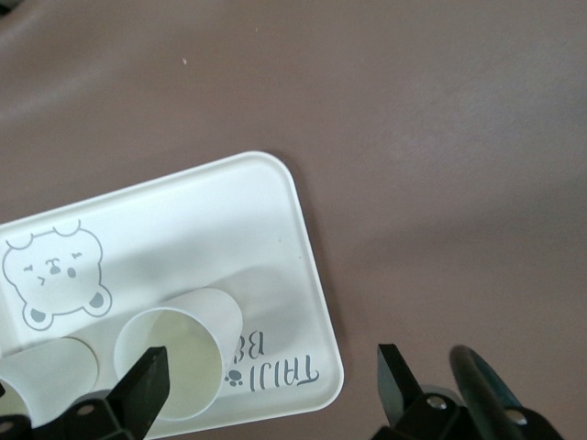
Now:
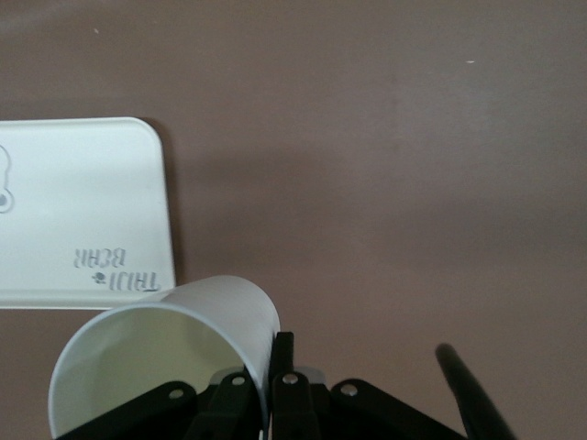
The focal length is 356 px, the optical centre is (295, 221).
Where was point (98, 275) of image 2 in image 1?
[232, 374]
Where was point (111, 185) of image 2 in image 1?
[232, 248]
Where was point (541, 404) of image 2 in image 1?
out of view
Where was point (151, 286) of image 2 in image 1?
[307, 375]
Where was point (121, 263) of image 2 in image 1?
[261, 352]
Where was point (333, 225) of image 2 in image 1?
[554, 234]
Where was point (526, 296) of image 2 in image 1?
out of view
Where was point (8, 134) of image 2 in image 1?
[96, 213]
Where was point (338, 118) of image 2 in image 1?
[531, 85]
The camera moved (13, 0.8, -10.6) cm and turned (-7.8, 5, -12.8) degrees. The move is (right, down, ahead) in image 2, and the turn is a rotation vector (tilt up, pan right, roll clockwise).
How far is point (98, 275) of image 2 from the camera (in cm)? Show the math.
In image 1: (232, 374)
Lens distortion: small
With the camera's turn undone = (232, 374) rotated by (7.8, -5, 12.8) degrees = (177, 302)
Shift in x = 177 − 98 = 79 px
Pixels from centre = 177 − 295 = -118 px
Depth = (focal length × move right − pixels from centre × move ahead) / shift = (356 × 13 − (-118) × (-10.6)) / 79 = (4628 − 1250.8) / 79 = 3377.2 / 79 = 42.7 cm
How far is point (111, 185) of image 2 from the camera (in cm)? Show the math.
In image 1: (232, 248)
Lens distortion: small
With the camera's turn undone = (232, 248) rotated by (7.8, -5, 12.8) degrees = (200, 181)
Shift in x = 200 − 111 = 89 px
Pixels from centre = 200 − 295 = -95 px
Depth = (focal length × move right − pixels from centre × move ahead) / shift = (356 × 13 − (-95) × (-10.6)) / 89 = (4628 − 1007) / 89 = 3621 / 89 = 40.7 cm
